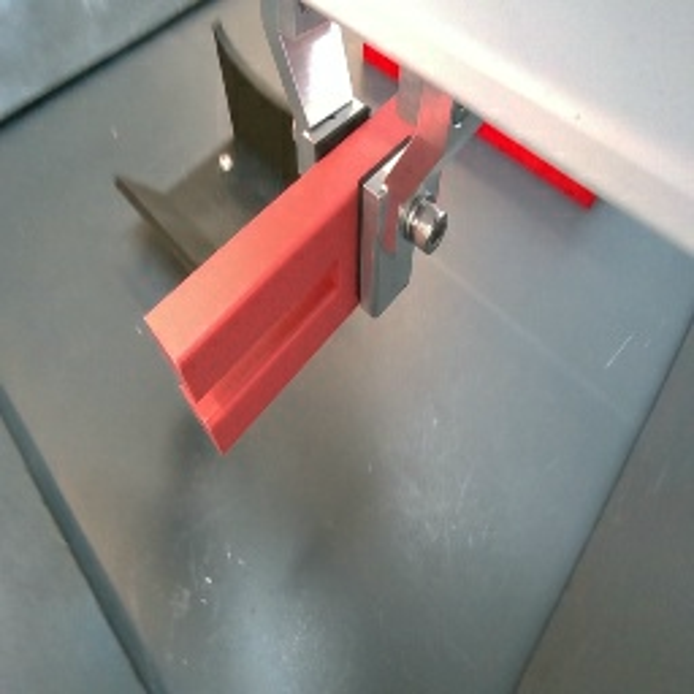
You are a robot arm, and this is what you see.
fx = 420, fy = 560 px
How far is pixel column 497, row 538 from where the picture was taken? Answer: The depth is 21.8 cm.
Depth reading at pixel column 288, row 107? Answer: Roughly 28.0 cm.
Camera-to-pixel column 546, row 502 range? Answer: About 22.5 cm.
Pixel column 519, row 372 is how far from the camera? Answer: Maybe 25.8 cm.
